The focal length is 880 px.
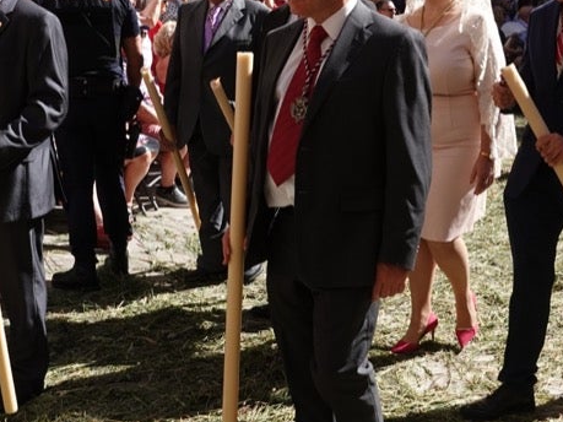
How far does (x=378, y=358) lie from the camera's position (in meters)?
4.69

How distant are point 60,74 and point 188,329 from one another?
1.82 meters

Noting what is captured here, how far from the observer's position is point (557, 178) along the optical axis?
13.0 feet

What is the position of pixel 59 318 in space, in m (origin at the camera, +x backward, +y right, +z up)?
(-5.15, -1.31, -0.63)

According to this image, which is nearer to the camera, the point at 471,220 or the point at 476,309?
the point at 471,220

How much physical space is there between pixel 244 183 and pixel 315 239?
0.34 m

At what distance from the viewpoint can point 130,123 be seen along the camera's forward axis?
6.62 meters

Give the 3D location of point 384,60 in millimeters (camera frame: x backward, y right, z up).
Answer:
(-2848, 329, 487)

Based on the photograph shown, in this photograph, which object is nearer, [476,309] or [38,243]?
[38,243]

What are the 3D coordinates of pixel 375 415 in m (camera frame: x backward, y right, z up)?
(-3.16, 0.32, -0.70)

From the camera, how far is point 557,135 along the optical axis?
12.2ft

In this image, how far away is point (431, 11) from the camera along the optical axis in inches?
169

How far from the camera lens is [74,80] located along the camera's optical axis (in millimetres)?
5419

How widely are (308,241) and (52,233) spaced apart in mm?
4503

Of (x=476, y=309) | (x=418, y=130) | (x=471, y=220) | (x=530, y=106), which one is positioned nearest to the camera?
(x=418, y=130)

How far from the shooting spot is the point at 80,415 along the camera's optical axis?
4.00 meters

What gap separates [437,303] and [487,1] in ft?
6.39

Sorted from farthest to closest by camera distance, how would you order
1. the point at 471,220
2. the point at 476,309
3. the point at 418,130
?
the point at 476,309, the point at 471,220, the point at 418,130

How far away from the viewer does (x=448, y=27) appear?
13.9 ft

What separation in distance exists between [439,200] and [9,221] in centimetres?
205

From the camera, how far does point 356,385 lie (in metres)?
3.07

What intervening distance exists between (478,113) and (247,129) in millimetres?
1675
